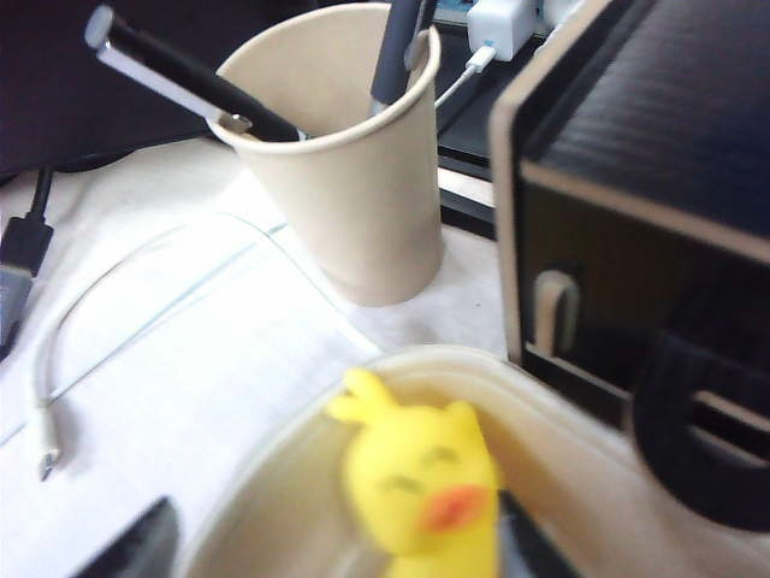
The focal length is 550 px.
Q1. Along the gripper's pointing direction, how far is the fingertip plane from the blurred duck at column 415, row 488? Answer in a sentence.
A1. Depth-wise, along the approach, the blurred duck at column 415, row 488 lies in front of the fingers by 2.6 cm.

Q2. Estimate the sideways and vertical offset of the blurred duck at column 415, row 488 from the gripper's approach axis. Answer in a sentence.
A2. Move the gripper 1.4 cm to the right and 2.9 cm down.

